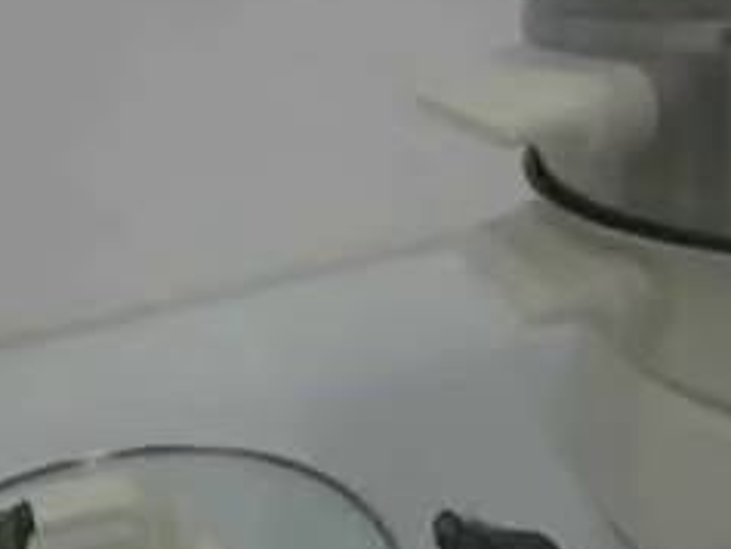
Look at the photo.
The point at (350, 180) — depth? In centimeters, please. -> 70.0 cm.
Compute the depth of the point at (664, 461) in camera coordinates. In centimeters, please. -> 36.2 cm.
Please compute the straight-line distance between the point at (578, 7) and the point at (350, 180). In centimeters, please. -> 39.6 cm.
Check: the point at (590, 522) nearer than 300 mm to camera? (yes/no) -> No.
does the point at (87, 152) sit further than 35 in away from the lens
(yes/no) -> No.
